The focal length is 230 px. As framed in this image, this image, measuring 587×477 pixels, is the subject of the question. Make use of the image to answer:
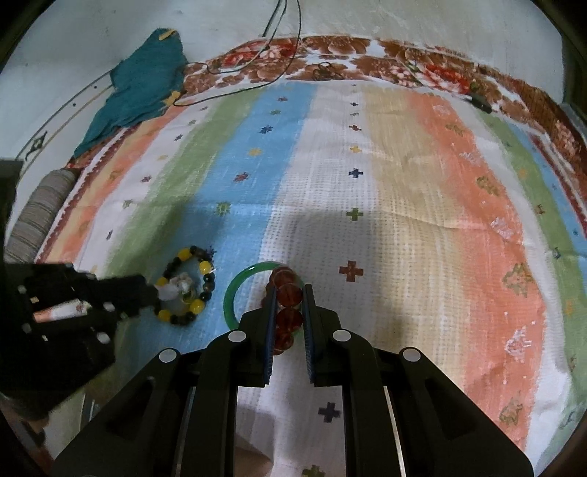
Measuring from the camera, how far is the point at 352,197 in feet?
0.74

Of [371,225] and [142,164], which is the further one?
[142,164]

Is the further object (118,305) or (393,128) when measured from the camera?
(393,128)

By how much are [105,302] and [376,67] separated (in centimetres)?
70.3

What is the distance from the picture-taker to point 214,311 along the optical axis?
0.18 metres

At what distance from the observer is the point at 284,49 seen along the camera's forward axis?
56.9cm

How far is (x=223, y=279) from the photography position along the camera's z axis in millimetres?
200

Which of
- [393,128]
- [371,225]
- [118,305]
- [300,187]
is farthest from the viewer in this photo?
[393,128]

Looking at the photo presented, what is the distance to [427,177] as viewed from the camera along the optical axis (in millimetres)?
231

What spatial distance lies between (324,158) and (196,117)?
1.104 ft

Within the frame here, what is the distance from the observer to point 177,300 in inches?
7.59

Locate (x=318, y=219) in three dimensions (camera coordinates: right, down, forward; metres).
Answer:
(0.024, -0.020, 0.217)

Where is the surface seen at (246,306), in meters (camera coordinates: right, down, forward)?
(-0.039, 0.056, 0.182)

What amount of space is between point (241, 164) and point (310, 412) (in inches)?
11.42

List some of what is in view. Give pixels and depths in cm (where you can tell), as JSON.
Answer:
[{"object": "striped cloth", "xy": [403, 183], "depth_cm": 22.9}, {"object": "striped roll", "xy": [40, 209]}, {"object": "red bead bracelet", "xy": [288, 293]}, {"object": "black cable", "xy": [282, 73]}, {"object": "teal cloth", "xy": [139, 84], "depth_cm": 50.3}]

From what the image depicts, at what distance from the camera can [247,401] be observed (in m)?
0.14

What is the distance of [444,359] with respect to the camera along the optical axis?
0.13 metres

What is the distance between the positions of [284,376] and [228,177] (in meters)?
0.24
